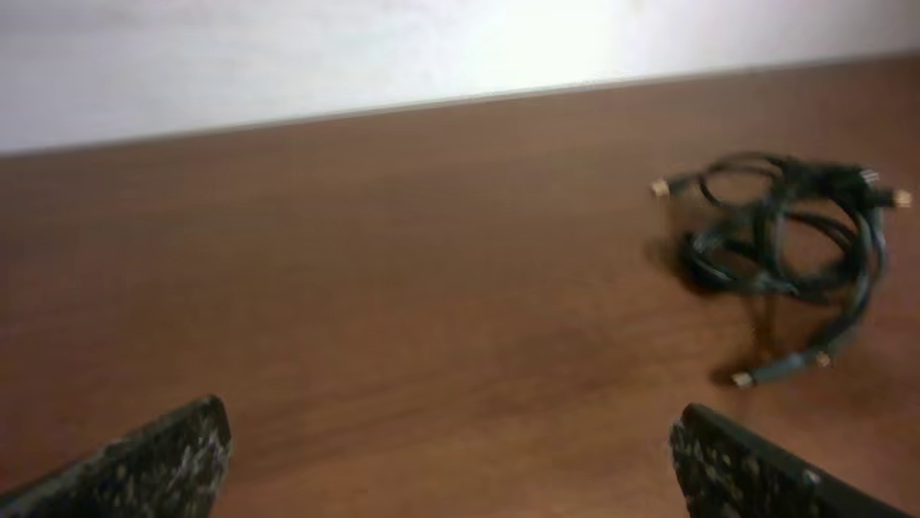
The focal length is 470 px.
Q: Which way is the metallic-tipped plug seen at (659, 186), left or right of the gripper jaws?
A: Right, I think.
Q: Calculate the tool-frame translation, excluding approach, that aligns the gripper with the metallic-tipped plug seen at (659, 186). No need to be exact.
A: It's 0.19 meters to the right and 0.06 meters down.
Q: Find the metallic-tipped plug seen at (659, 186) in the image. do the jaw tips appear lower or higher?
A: The jaw tips are lower in the image.
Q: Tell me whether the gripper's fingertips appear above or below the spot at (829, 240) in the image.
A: The gripper's fingertips appear below the spot at (829, 240) in the image.
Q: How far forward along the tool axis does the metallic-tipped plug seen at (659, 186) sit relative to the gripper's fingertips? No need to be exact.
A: Still 0.37 meters.
